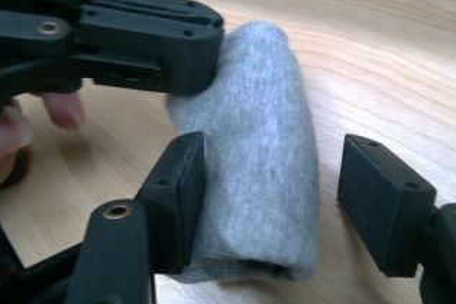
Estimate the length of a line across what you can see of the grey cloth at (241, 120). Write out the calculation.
Physical size: about 7.2 cm
Opposite edges: (237, 30), (249, 277)
Apparent size = sqrt((249 - 237)^2 + (277 - 30)^2) = 247 px
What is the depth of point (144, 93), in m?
0.164
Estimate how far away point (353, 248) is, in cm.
10.0
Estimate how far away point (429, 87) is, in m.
0.119
